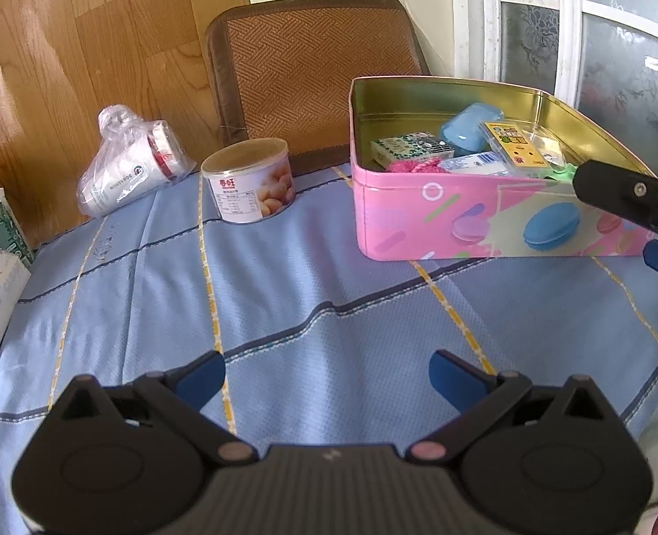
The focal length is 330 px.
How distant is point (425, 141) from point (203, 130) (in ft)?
1.127

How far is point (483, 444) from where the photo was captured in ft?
0.181

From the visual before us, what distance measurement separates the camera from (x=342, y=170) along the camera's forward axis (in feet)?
1.144

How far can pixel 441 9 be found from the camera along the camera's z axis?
0.476 m

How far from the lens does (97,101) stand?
0.357m

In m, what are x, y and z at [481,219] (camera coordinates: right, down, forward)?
(0.103, -0.033, 0.202)

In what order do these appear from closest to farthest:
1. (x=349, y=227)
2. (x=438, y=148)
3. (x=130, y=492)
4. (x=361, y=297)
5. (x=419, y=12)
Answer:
(x=130, y=492) < (x=361, y=297) < (x=349, y=227) < (x=438, y=148) < (x=419, y=12)

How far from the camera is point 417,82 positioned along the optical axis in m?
0.396

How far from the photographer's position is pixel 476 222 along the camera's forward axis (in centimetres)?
20.4

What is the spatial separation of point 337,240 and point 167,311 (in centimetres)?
14.4

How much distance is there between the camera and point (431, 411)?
15.2 cm

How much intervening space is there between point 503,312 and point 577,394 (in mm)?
126

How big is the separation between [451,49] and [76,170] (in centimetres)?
74.8

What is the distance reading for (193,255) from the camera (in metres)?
0.271

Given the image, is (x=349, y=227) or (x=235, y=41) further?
(x=235, y=41)

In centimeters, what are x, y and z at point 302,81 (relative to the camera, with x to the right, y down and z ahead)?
(-4.1, -28.5, 44.1)

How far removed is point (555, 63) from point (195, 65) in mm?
606

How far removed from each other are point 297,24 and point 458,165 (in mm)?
336

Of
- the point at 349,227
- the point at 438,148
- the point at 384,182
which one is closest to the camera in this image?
the point at 384,182

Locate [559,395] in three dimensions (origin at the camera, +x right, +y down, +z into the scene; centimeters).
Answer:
(6.5, 3.5, 6.9)

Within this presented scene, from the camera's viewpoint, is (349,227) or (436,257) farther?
(349,227)

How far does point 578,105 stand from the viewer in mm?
368

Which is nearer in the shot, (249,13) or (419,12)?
(249,13)
